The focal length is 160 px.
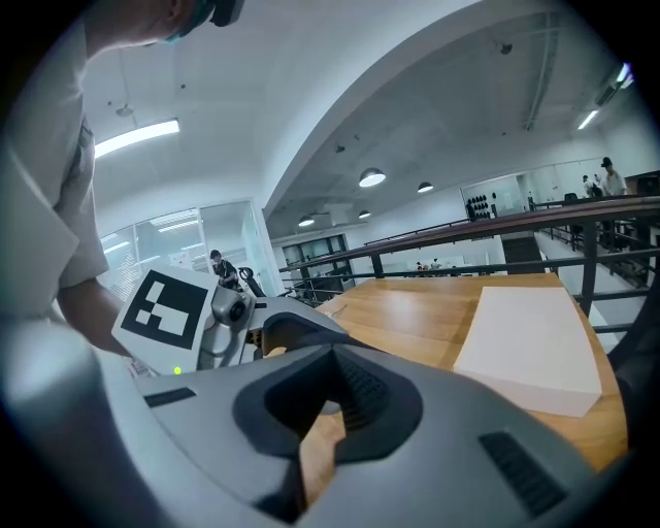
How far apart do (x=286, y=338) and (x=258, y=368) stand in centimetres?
10.5

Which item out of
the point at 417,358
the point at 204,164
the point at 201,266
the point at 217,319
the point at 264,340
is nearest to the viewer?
the point at 217,319

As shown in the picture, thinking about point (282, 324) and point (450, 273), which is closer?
point (282, 324)

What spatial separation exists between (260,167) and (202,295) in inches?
123.90

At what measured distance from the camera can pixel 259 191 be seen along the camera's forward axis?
253.6cm

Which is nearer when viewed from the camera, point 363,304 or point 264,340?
point 264,340

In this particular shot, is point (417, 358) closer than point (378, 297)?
Yes

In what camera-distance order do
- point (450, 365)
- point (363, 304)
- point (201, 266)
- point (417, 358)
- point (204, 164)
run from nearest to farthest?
point (450, 365) < point (417, 358) < point (363, 304) < point (204, 164) < point (201, 266)

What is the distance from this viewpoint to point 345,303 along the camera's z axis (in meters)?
0.75

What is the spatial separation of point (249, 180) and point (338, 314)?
2.90 meters

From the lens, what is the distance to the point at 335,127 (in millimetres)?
1129

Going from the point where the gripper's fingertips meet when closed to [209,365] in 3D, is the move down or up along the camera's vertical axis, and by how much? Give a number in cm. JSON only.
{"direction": "down", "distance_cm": 1.9}

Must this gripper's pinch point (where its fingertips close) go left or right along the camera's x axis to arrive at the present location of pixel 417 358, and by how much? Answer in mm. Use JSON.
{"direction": "right", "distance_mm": 195}

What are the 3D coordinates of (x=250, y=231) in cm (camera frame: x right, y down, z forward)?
(-162.2, -69.7, 283.2)

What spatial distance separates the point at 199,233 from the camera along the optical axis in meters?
2.26

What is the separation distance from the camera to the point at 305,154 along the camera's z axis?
1450 millimetres

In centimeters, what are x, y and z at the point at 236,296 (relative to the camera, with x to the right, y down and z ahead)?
(-8.0, 2.5, 11.7)

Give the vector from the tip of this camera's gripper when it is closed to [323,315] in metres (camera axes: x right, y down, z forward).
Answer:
(-0.003, 0.002, 0.067)

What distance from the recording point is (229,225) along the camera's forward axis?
2.80 meters

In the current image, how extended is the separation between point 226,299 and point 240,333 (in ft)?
0.11

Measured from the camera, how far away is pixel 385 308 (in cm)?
57.3

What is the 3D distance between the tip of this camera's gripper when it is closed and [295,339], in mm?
73

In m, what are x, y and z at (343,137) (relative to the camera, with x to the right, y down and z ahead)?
(0.235, -2.603, 2.609)

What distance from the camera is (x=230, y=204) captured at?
2.35m

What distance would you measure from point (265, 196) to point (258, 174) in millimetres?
521

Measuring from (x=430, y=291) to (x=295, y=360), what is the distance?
663 mm

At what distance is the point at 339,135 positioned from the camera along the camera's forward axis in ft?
8.29
